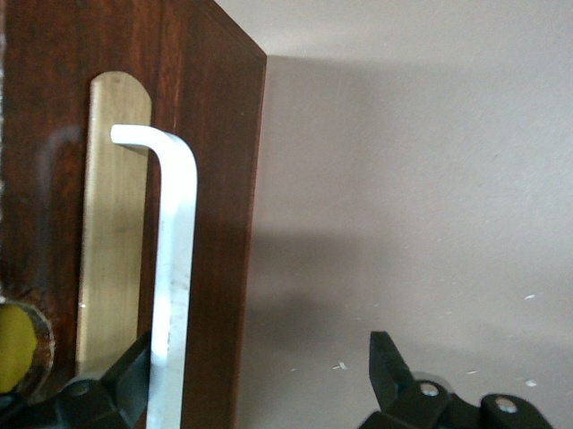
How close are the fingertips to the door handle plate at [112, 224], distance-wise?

approximately 8.9 cm

